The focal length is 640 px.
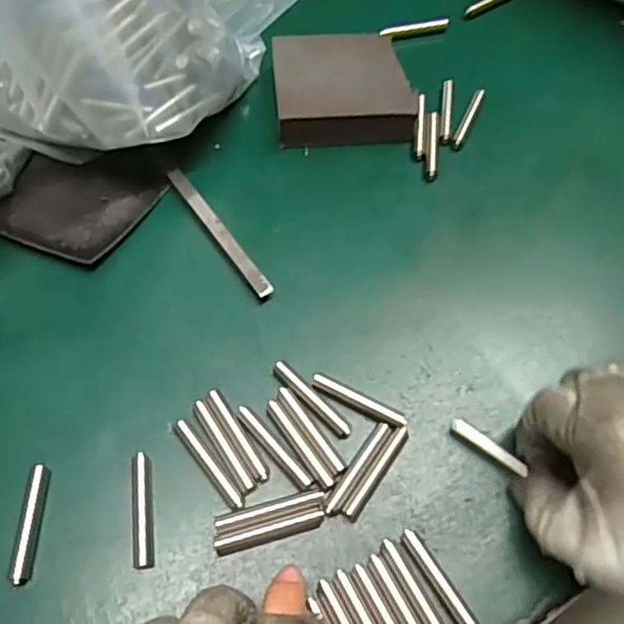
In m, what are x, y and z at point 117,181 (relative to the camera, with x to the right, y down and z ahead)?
(-0.111, -0.075, 0.363)

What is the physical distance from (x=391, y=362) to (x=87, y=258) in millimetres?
167

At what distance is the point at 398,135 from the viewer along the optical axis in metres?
0.384

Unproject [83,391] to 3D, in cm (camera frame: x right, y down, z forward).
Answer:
(-11.3, 3.9, 31.5)

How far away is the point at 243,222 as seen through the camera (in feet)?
1.152

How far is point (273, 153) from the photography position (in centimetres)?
38.8

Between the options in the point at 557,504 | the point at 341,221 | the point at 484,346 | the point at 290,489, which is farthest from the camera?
the point at 341,221

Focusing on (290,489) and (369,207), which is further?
(369,207)

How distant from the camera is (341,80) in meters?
0.381

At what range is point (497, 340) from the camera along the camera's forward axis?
0.326m

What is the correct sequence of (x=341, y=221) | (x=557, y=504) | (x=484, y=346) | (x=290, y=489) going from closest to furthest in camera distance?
(x=557, y=504) → (x=290, y=489) → (x=484, y=346) → (x=341, y=221)

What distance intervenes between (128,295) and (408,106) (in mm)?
195

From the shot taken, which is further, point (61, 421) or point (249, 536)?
point (61, 421)

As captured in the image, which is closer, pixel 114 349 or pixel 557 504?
pixel 557 504

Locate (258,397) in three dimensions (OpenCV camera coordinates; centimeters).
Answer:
(-2.5, 4.1, 30.4)

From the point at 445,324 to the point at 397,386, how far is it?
4.4 centimetres

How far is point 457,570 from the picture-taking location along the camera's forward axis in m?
0.274

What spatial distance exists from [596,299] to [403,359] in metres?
0.112

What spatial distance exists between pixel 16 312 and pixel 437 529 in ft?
0.784

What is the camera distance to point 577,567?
9.54 inches

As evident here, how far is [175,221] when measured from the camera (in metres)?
0.352

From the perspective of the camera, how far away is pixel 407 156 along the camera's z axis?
38.6cm

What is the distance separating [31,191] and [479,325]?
258 millimetres
